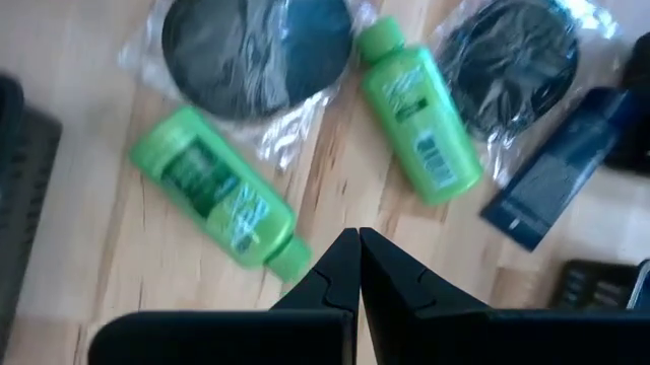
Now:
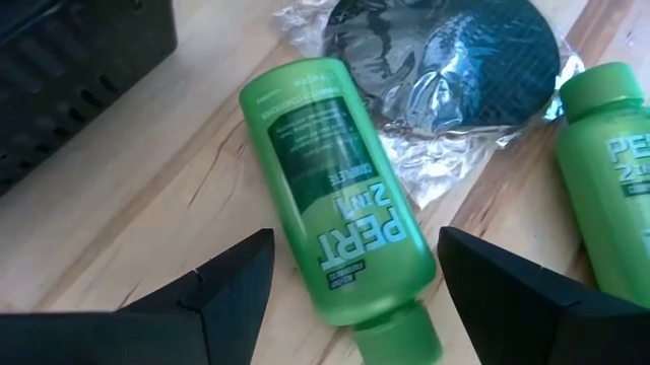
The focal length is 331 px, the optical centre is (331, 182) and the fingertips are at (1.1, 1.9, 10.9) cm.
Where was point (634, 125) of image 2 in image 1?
[395, 71]
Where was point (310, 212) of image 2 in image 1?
[210, 219]
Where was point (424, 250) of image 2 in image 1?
[286, 209]
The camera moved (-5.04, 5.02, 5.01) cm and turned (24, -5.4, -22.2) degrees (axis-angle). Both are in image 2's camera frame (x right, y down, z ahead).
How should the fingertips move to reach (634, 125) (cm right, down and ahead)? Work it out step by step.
Same point in image 1: (395, 71)
Lens distortion: small
With the camera's turn undone = (395, 71) rotated by (-24, 5.4, 22.2) degrees = (436, 247)
Disparity in x = 436 - 634 = -198 px
Pixels from centre = 436 - 331 = 105 px
Depth = (focal length * move right - pixels from centre * move ahead) / disparity = (331 * (-5.04) - 105 * 5.01) / (-198) = (-1668.24 - 526.05) / (-198) = -2194.29 / (-198) = 11.1 cm
Right of the camera ~ 10.3 cm
Down from the camera ~ -2.0 cm
Offset = (right, down, depth) - fingertips = (10.3, -2.0, 11.1) - (1.1, 1.9, 10.9) = (9.2, -3.9, 0.2) cm
Between the fingers? no
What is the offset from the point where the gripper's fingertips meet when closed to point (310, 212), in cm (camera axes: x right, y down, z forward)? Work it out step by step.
Same point in image 1: (210, 219)
Lens distortion: small
With the camera's turn undone = (210, 219) rotated by (-24, 5.4, 22.2) degrees = (199, 318)
Disparity in x = 199 - 310 = -111 px
Pixels from centre = 199 - 331 = -132 px
Depth = (focal length * move right - pixels from centre * move ahead) / disparity = (331 * (-5.04) - (-132) * 5.01) / (-111) = (-1668.24 - (-661.32)) / (-111) = -1006.92 / (-111) = 9.1 cm
Right of the camera = (x - centre x) * depth / focal length = (310 - 331) * 9.1 / 331 = -0.6 cm
Down from the camera = (y - centre y) * depth / focal length = (212 - 182) * 9.1 / 331 = 0.8 cm
Offset = (right, down, depth) - fingertips = (-0.6, 0.8, 9.1) - (1.1, 1.9, 10.9) = (-1.7, -1.1, -1.8) cm
Between the fingers? maybe
